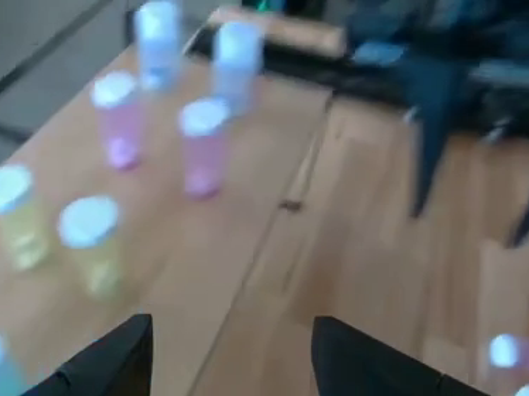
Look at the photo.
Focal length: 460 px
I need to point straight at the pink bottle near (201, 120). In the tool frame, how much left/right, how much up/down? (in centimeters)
It's 1.0 cm to the left and 3.9 cm up.
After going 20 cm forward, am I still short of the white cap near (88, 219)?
no
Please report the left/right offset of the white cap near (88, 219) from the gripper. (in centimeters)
6.3 cm to the left.
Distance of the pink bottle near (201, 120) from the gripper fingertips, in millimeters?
My estimate: 189 mm.
